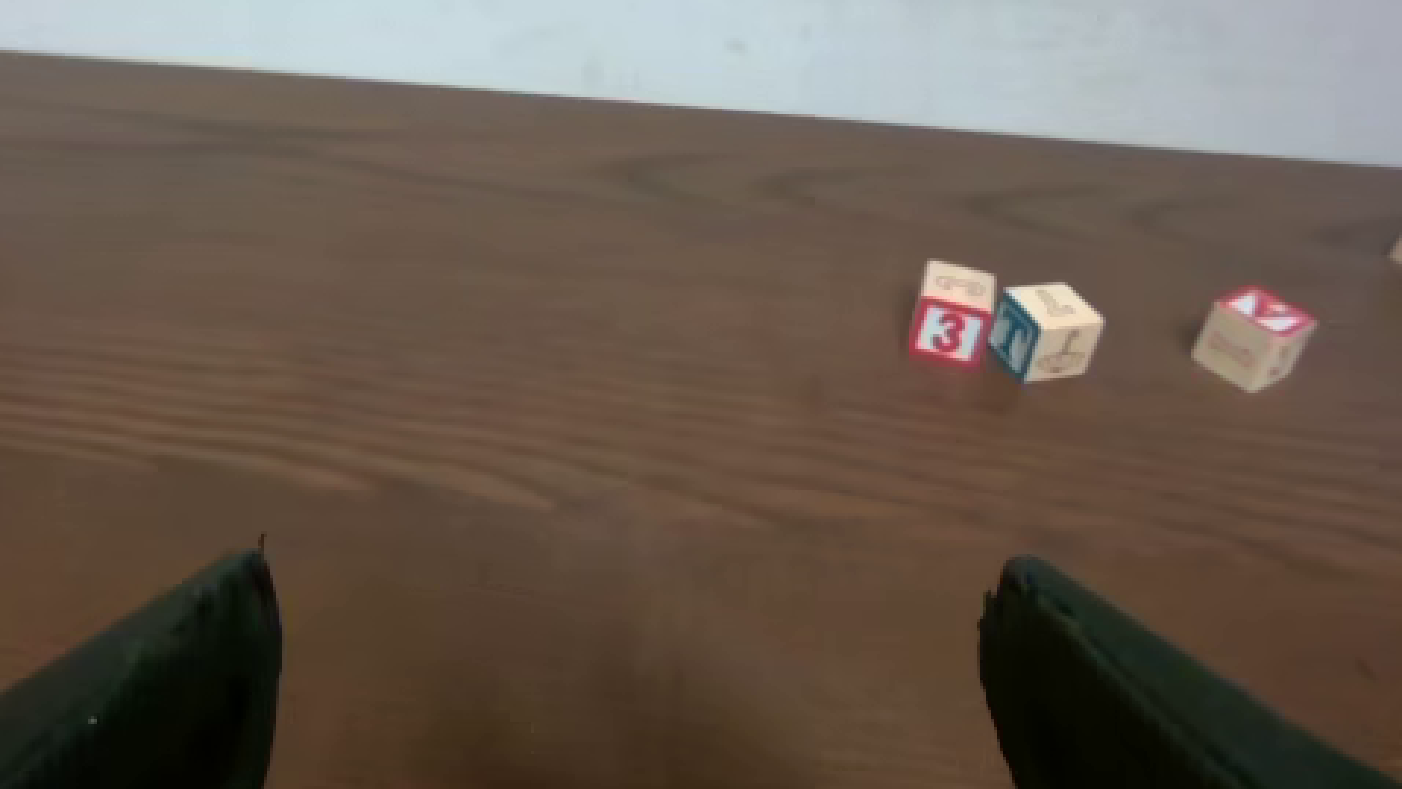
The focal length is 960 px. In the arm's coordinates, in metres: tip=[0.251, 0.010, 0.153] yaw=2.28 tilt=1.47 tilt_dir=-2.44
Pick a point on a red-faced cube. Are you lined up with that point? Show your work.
Red-faced cube: pixel (1253, 335)
Spot straight below the gripper: below the picture
Gap right in the picture ~ 0.266 m
Gap up in the picture ~ 0.253 m
Picture right, in the arm's axes = (cos(yaw), sin(yaw)) = (cos(2.28), sin(2.28)) = (-0.651, 0.759)
Picture up, in the arm's axes = (-sin(yaw), cos(yaw)) = (-0.759, -0.651)
Move = gap right * picture right + gap up * picture up = 0.266 * (-0.651, 0.759) + 0.253 * (-0.759, -0.651) = (-0.365, 0.037) m
Goal = tip + move = (0.251, 0.010) + (-0.365, 0.037) = (-0.114, 0.047) m
Length of the move = sqrt((-0.365)**2 + 0.037**2) = 0.367 m
Lined up (within 0.02 m)? 0.367 >= 0.02, so no
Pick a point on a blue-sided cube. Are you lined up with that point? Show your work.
Blue-sided cube: pixel (1048, 335)
Spot straight below the gripper: below the picture
Gap right in the picture ~ 0.176 m
Gap up in the picture ~ 0.245 m
Picture right, in the arm's axes = (cos(yaw), sin(yaw)) = (cos(2.28), sin(2.28)) = (-0.651, 0.759)
Picture up, in the arm's axes = (-sin(yaw), cos(yaw)) = (-0.759, -0.651)
Move = gap right * picture right + gap up * picture up = 0.176 * (-0.651, 0.759) + 0.245 * (-0.759, -0.651) = (-0.301, -0.026) m
Goal = tip + move = (0.251, 0.010) + (-0.301, -0.026) = (-0.050, -0.016) m
Length of the move = sqrt((-0.301)**2 + (-0.026)**2) = 0.302 m
Lined up (within 0.02 m)? 0.302 >= 0.02, so no
